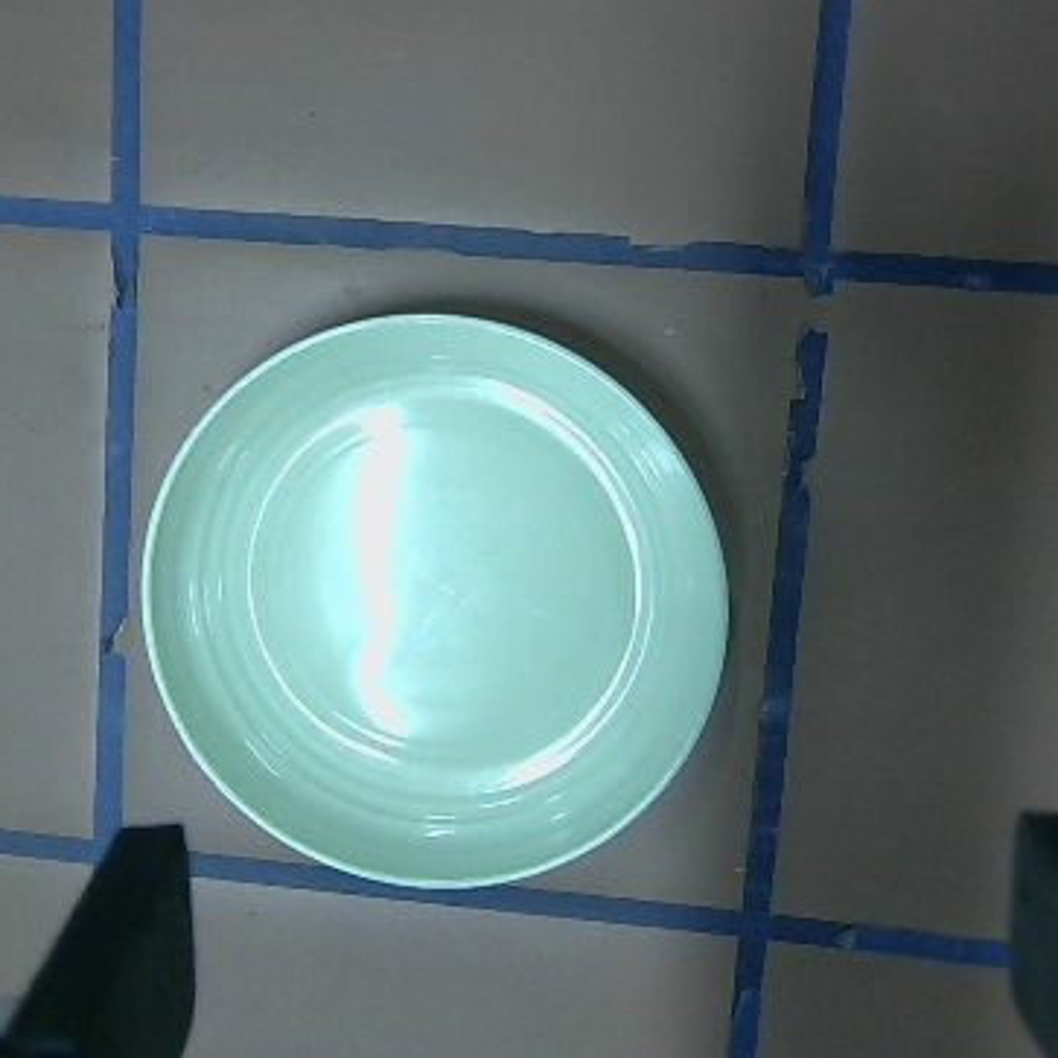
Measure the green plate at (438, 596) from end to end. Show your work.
Physical size ≈ 20.5 cm
Edges: (141, 601), (727, 601)
Size in pixels = 727 - 141 = 586 px
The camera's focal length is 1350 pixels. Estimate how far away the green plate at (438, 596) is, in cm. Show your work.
Depth = focal length × physical size / size in pixels = 1350 × 20.5 / 586 = 47.2 cm
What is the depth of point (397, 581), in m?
0.482
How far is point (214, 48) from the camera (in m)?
0.467
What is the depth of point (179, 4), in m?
0.466
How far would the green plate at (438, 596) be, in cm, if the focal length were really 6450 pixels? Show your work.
Depth = focal length × physical size / size in pixels = 6450 × 20.5 / 586 = 225.6 cm
